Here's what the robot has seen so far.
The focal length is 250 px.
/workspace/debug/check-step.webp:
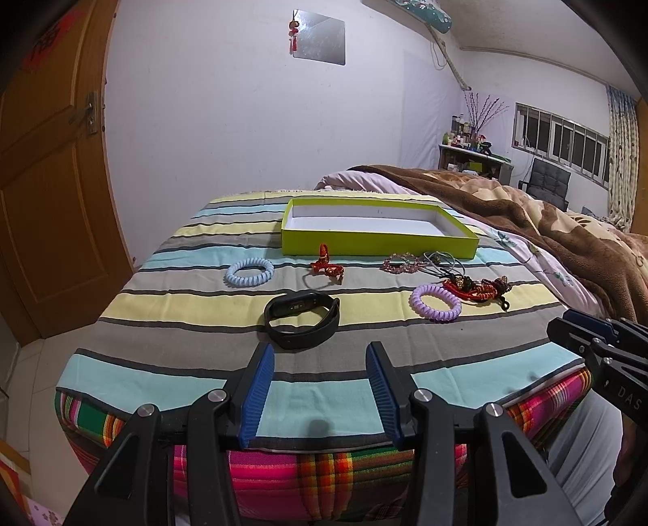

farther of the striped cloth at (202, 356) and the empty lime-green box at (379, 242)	the empty lime-green box
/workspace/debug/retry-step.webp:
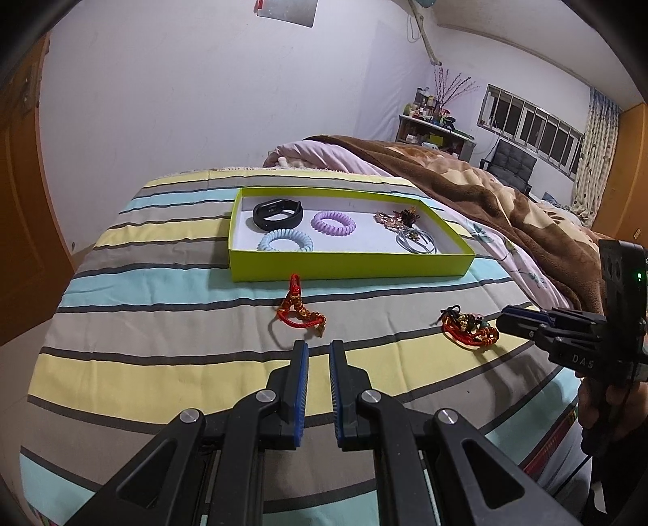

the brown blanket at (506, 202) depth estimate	68.0 cm
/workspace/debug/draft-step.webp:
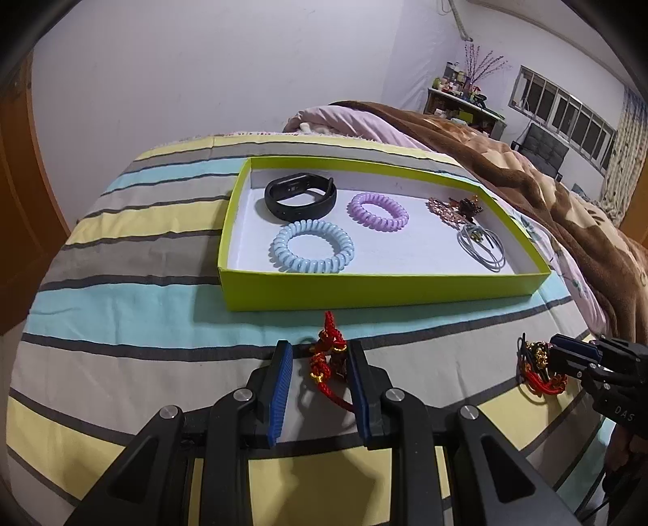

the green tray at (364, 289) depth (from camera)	13.4 cm
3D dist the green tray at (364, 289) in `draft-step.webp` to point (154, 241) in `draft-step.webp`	16.5 cm
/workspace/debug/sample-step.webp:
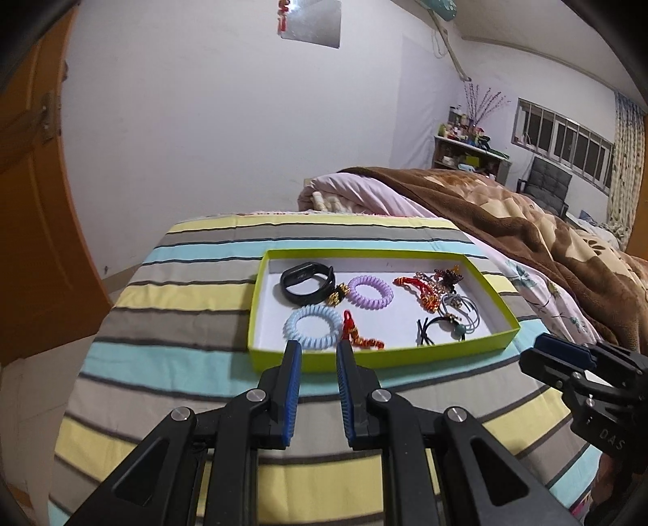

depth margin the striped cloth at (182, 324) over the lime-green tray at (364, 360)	4.0 cm
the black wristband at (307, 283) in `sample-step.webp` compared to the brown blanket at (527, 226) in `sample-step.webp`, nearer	the black wristband
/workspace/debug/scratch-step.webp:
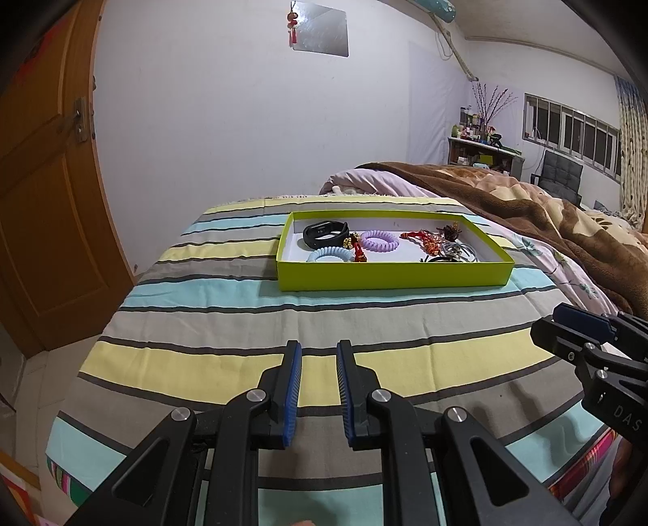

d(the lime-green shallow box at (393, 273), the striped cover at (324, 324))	8.4 cm
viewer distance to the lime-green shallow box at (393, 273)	23.7 cm
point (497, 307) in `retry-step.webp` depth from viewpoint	25.0 cm
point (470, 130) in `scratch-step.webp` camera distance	187.6 cm
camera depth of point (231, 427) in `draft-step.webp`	6.1 cm
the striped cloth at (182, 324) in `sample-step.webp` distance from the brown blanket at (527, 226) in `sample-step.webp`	87.5 cm
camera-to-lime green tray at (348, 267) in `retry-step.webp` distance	23.1 cm
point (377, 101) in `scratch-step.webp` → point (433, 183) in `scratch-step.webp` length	117.9 cm
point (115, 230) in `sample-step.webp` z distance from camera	88.8 cm
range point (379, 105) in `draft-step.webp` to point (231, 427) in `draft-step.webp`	79.9 cm
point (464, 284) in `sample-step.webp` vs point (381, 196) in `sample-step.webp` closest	point (464, 284) in `sample-step.webp`
